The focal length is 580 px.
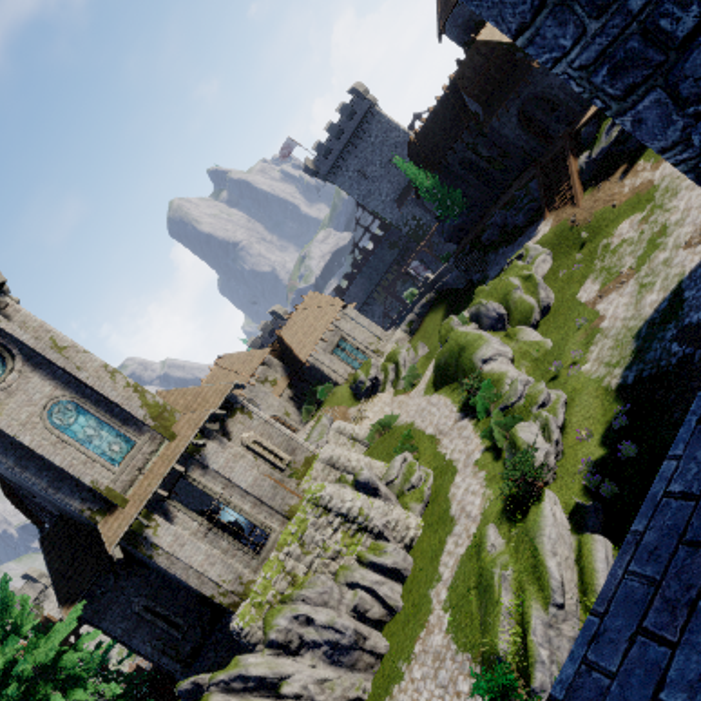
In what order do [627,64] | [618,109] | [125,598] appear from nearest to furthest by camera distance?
[627,64] < [618,109] < [125,598]

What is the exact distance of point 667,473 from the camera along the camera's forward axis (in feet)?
8.39

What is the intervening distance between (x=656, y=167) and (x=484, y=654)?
98.4ft

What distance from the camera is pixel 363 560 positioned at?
2454 cm

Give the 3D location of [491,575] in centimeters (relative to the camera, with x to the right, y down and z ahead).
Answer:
(440, 707, 1795)

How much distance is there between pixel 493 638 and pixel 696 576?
1615cm

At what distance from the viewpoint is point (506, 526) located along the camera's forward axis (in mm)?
20820

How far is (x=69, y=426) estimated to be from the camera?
2387 centimetres

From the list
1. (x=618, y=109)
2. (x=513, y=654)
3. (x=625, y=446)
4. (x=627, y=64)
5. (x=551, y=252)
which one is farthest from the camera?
(x=551, y=252)

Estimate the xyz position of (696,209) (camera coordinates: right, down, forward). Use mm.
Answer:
(15753, -6357, 27284)

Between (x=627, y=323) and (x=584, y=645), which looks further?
(x=627, y=323)

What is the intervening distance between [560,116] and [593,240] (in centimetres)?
2050

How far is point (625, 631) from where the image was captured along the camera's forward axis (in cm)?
220

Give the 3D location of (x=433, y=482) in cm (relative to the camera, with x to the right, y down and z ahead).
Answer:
(401, 648, 2794)

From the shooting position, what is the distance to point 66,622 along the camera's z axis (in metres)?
20.8

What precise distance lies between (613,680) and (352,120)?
241 ft

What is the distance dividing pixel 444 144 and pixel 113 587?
43870 mm

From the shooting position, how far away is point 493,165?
169 ft

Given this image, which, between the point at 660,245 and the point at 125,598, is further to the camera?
the point at 660,245

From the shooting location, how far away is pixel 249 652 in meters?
23.1

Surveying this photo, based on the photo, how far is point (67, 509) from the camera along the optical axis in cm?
2319

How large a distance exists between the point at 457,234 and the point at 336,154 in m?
23.7

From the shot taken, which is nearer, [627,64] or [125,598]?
[627,64]
